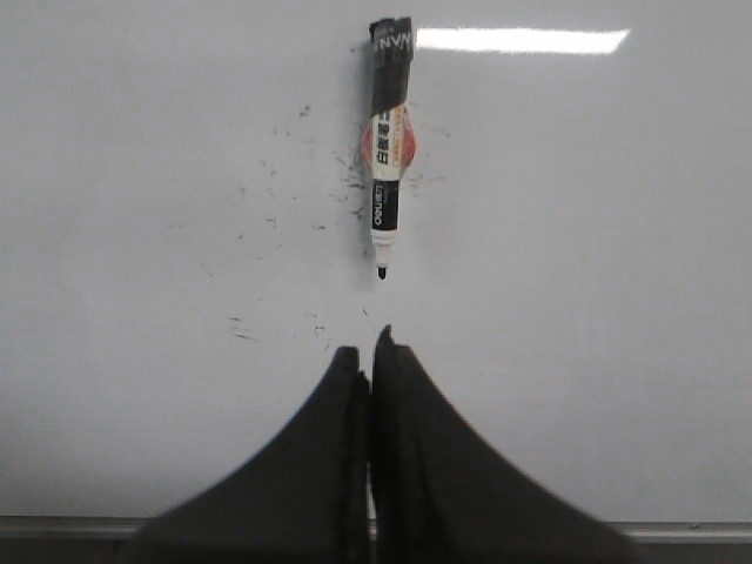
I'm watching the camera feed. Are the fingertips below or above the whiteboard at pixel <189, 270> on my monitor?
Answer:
Below.
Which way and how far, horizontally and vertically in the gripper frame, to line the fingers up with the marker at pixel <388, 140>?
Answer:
Right 0.9 cm, up 2.5 cm.
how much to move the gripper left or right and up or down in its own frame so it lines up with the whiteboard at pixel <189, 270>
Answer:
Left 10.8 cm, down 5.6 cm.
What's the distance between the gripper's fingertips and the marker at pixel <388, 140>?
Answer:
20.1 cm.
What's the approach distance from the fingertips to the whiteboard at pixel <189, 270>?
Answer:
22.5 cm.
